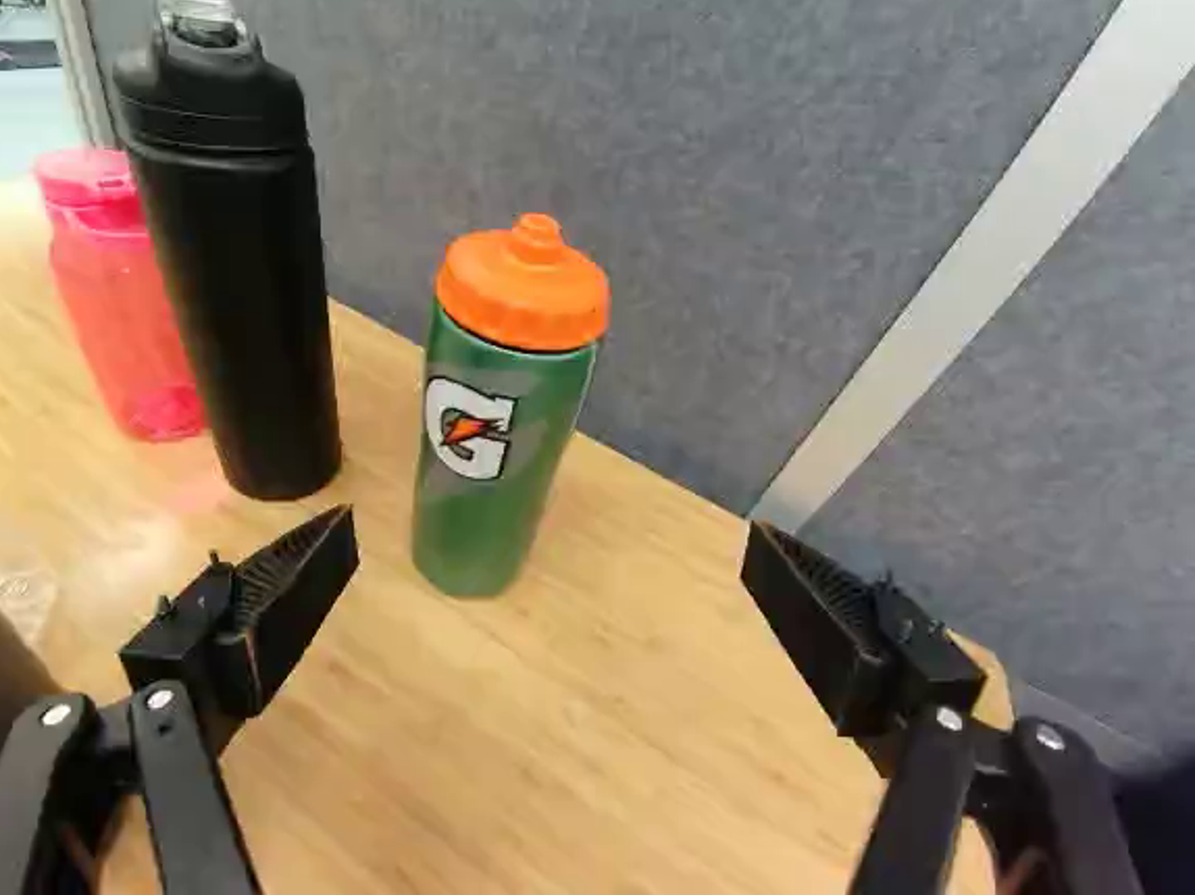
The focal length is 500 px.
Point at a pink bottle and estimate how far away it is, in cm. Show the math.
Location: (123, 302)
Edge pixels: (70, 150), (157, 441)
Span in the image = √((157 − 70)² + (441 − 150)²) = 304 px
Real span ≈ 17.4 cm
Depth = focal length × real span / span in the image = 500 × 17.4 / 304 = 28.6 cm
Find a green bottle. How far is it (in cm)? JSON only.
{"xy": [502, 442], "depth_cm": 21.2}
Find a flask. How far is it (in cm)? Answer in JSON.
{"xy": [240, 294], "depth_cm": 22.9}
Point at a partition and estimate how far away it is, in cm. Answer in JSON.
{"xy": [654, 146], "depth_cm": 32.7}
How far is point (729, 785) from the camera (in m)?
0.257
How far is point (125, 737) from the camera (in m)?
0.102
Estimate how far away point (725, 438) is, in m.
0.409
